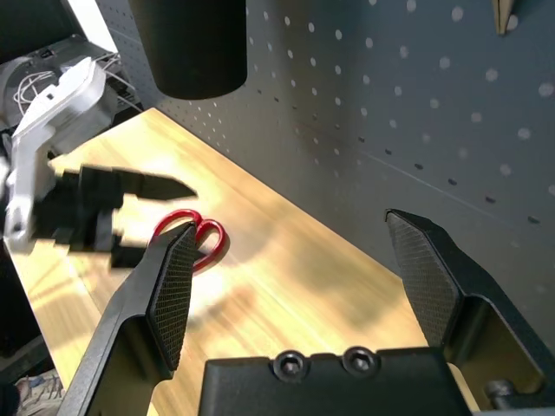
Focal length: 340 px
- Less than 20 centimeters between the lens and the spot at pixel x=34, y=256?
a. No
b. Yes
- a. No
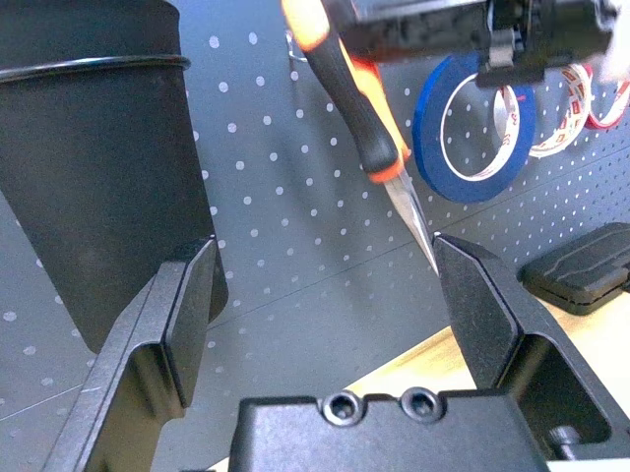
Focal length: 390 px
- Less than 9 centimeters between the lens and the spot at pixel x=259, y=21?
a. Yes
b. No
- b. No
